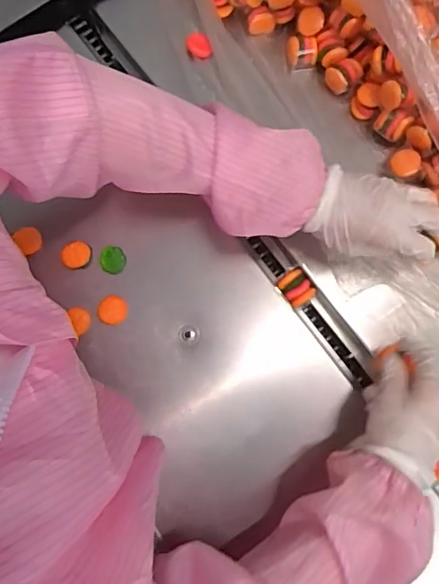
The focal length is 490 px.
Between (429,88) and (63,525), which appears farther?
(429,88)

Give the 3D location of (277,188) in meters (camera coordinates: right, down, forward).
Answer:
(0.047, -0.084, 0.393)

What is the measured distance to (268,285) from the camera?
0.500m

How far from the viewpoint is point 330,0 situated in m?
0.482

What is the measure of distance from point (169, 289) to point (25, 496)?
0.262 meters

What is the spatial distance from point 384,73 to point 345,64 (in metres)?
0.045

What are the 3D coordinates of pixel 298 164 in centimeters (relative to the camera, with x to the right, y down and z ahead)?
(6.4, -10.3, 39.0)

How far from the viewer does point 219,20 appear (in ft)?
1.724

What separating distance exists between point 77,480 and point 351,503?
0.601 ft

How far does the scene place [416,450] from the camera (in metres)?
0.371

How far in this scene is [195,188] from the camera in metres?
0.407

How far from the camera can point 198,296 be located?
19.68 inches

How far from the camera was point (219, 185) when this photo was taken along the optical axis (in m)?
0.395

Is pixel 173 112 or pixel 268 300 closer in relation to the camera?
pixel 173 112

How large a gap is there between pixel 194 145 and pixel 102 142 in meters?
0.071

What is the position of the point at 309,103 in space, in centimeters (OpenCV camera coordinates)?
(9.9, -20.8, 53.1)

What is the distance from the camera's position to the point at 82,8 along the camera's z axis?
0.571 meters

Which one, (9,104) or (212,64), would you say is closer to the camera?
(9,104)

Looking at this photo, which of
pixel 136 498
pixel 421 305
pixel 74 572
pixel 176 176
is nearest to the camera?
pixel 74 572

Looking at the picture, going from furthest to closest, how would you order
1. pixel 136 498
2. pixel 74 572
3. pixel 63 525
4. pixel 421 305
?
1. pixel 421 305
2. pixel 136 498
3. pixel 74 572
4. pixel 63 525

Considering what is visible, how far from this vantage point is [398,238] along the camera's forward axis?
408 mm

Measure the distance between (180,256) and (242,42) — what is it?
0.258m

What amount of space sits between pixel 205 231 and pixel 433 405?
0.264 meters
